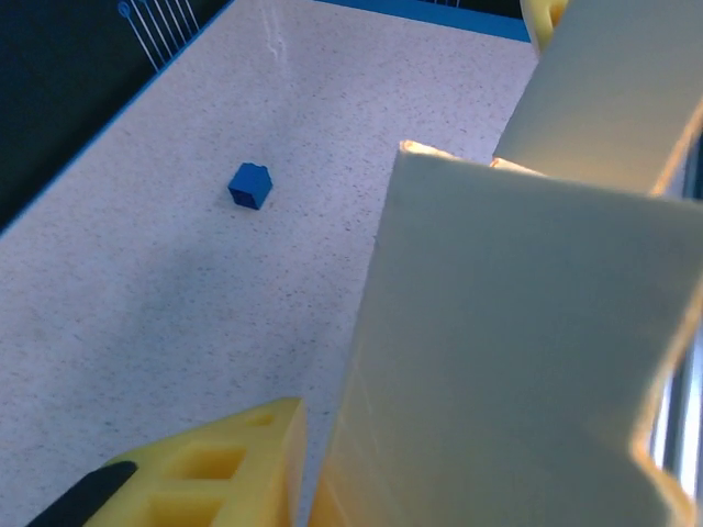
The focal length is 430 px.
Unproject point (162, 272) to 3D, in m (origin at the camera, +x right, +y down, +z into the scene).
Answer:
(-0.206, 0.011, 0.464)

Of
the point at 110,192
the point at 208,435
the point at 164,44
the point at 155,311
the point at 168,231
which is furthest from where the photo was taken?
the point at 164,44

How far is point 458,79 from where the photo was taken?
0.583 metres

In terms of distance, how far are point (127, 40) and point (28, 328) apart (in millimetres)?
413

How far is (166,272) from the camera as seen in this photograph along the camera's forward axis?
0.464m

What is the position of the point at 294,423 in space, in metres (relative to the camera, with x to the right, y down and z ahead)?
(-0.010, 0.029, 0.077)

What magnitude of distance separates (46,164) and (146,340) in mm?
308

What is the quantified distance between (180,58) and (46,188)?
0.274 m

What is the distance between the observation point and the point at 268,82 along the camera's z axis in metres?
0.608

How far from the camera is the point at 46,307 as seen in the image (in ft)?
1.486

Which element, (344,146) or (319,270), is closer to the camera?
(319,270)

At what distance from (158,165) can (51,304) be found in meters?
0.207

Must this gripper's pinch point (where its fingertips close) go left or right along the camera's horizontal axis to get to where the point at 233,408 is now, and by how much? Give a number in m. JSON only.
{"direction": "left", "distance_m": 0.108}

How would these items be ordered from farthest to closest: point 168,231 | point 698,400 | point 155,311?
point 168,231 → point 155,311 → point 698,400

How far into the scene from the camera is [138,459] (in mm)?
64

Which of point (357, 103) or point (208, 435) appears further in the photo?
point (357, 103)

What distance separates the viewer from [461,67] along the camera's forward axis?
59.5 centimetres

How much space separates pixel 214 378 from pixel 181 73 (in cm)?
47.3

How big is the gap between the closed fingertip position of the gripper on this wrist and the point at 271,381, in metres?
0.322

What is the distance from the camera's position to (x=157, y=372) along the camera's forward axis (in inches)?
16.08

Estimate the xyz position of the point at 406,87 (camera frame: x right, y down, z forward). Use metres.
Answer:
(0.076, -0.240, 0.582)

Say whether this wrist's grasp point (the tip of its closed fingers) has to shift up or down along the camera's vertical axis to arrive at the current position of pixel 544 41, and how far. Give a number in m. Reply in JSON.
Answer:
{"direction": "up", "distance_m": 0.090}

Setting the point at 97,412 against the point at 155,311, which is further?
the point at 155,311

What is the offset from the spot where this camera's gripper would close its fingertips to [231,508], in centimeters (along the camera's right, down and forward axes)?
(-1.7, -0.2, -3.8)

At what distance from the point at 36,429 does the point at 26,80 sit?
1.298 feet

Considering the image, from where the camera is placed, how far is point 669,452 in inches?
13.54

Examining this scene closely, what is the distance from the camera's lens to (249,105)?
58.7cm
